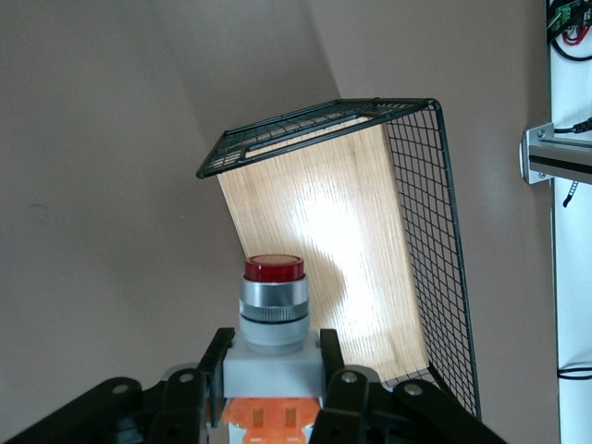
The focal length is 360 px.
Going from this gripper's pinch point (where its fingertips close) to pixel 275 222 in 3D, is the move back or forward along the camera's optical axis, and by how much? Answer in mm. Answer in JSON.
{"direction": "forward", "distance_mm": 161}

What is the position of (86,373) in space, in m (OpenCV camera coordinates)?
(-0.318, 0.220, 0.532)

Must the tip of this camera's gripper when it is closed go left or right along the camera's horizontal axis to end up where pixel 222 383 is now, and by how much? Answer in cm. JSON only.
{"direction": "left", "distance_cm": 1.8}

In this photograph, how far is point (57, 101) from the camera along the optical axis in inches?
16.29

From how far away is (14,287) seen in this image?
0.48m

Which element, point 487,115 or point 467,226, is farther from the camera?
point 467,226

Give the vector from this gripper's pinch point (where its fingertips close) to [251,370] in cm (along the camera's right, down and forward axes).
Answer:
(-0.7, -0.8, -3.1)

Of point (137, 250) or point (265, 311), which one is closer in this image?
point (265, 311)

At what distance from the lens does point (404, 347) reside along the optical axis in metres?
0.39

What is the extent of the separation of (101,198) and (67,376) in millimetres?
284

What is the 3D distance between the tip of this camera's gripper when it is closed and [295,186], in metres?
0.18

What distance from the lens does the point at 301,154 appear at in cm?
30.9

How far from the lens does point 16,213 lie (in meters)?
0.45

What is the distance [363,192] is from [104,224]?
343 mm

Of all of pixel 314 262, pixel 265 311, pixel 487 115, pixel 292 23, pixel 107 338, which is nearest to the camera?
pixel 265 311

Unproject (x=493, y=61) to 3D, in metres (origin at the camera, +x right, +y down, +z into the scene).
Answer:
(0.254, -0.215, 0.463)

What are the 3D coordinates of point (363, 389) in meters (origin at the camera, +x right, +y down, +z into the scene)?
(0.020, 0.051, 0.111)

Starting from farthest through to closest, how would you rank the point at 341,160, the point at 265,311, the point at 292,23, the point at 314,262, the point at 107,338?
the point at 107,338 → the point at 292,23 → the point at 314,262 → the point at 341,160 → the point at 265,311

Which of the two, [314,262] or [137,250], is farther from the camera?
[137,250]

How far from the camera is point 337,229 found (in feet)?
1.10

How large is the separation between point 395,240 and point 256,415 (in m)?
0.24

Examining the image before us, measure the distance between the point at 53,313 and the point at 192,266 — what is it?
8.07 inches

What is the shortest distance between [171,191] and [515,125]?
478 mm

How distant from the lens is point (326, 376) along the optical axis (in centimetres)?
12.7

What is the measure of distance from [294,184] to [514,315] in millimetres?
505

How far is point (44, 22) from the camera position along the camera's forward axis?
38.9 cm

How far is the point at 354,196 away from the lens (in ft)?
1.07
